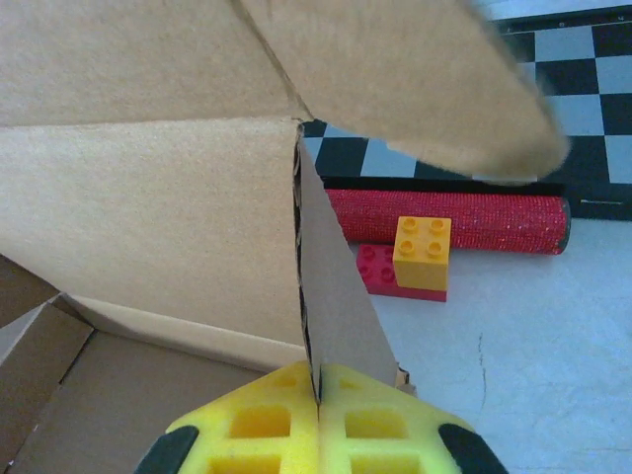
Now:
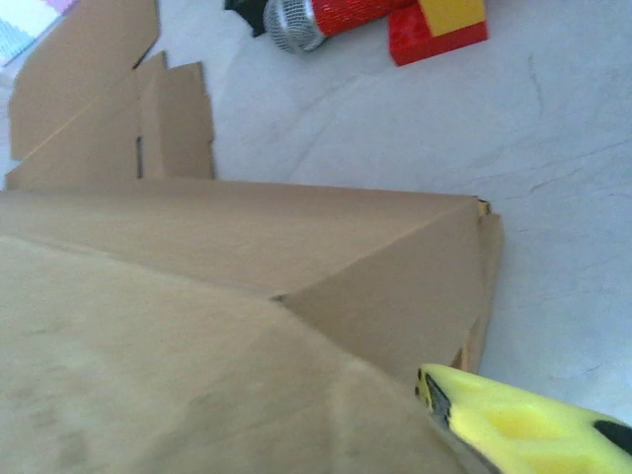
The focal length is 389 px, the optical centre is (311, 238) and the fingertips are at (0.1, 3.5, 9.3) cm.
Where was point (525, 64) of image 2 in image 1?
[475, 343]
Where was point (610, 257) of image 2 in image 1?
out of view
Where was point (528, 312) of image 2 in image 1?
out of view
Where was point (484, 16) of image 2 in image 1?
[446, 287]
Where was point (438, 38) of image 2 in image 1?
[401, 287]
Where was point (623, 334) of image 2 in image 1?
out of view
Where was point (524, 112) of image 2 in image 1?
[467, 392]
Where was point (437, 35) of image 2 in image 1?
[400, 285]
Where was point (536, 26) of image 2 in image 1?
[490, 308]
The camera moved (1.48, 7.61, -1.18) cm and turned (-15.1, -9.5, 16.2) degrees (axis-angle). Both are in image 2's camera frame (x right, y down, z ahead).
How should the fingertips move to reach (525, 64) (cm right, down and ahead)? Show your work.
Same point in image 1: (475, 343)
Lens distortion: small
With the camera's turn undone = (475, 343) rotated by (15.1, 9.5, -16.2) degrees = (563, 181)
Disparity in y = 181 − 64 = 117 px
Pixels from centre = 181 − 238 = -57 px
Depth = (focal length × move down − pixels from centre × move ahead) ÷ disparity = (389 × 7.61 − (-57) × (-1.18)) ÷ 117 = (2960.29 − 67.26) ÷ 117 = 2893.03 ÷ 117 = 24.7 cm
Right of the camera ≈ 13.8 cm
Down from the camera ≈ -11.2 cm
Offset = (right, down, depth) − fingertips = (13.8, -11.2, 24.7) − (0.1, 3.5, 9.3) = (13.7, -14.7, 15.4) cm
Is that point where the fingertips would close? no
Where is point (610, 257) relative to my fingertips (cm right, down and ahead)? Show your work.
Same point in image 1: out of view, so can't triangulate
Depth ≈ 20.4 cm
Right of the camera ≈ 15.9 cm
Down from the camera ≈ 1.0 cm
Offset = (right, down, depth) − fingertips = (15.9, 1.0, 20.4) − (0.1, 3.5, 9.3) = (15.8, -2.5, 11.1) cm
Is that point where the fingertips would close? no
